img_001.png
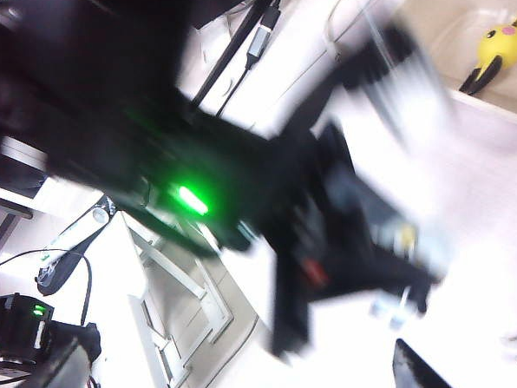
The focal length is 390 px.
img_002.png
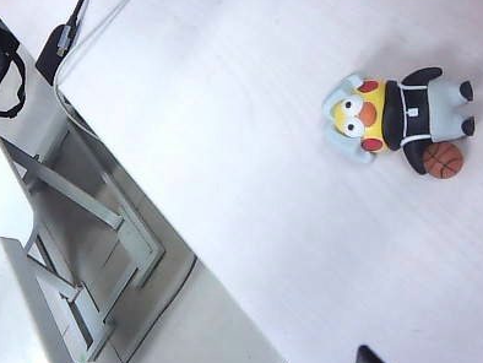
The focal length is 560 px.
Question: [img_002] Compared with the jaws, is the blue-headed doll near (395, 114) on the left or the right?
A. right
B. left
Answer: A.

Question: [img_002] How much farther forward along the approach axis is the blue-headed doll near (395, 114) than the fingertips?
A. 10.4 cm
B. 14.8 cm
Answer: B.

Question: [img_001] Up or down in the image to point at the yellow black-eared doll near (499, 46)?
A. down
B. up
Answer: B.

